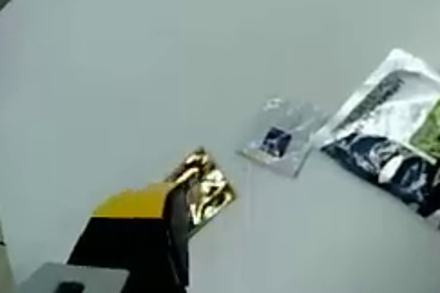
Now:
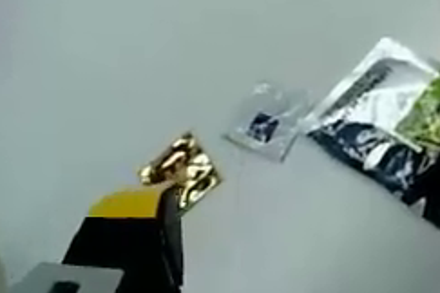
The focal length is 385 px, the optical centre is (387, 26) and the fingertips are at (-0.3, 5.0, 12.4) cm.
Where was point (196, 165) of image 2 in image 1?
[210, 181]
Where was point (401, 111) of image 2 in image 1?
[414, 123]
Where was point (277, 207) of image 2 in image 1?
[293, 222]
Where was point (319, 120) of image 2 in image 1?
[332, 134]
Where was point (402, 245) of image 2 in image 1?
[418, 256]
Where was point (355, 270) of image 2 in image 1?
[372, 282]
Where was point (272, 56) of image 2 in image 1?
[282, 70]
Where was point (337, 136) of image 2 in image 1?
[351, 150]
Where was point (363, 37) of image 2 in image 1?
[373, 49]
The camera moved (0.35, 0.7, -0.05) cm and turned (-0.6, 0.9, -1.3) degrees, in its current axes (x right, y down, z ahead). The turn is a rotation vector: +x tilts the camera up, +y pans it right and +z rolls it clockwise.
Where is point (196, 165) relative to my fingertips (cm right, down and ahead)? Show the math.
In image 1: (210, 181)
Lens distortion: too large to triangulate
Depth by eye ≈ 26.7 cm
Right of the camera ≈ -15.4 cm
Down from the camera ≈ 11.2 cm
Offset = (right, down, depth) − fingertips = (-15.4, 11.2, 26.7) − (-0.3, 5.0, 12.4) = (-15.1, 6.2, 14.3) cm
Between the fingers? no
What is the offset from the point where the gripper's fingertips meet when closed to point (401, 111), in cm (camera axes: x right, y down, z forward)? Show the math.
In image 1: (414, 123)
Lens distortion: small
Without the rotation = (414, 123) rotated by (0.6, -0.9, 1.3) degrees = (406, 119)
Shift in y = 119 − 111 = 8 px, too small to triangulate
Depth by eye ≈ 28.9 cm
Right of the camera = (x − centre x) × depth / focal length = (401 − 387) × 28.9 / 385 = 1.1 cm
Down from the camera = (y − centre y) × depth / focal length = (111 − 26) × 28.9 / 385 = 6.4 cm
Offset = (right, down, depth) − fingertips = (1.1, 6.4, 28.9) − (-0.3, 5.0, 12.4) = (1.4, 1.4, 16.5) cm
Between the fingers? no
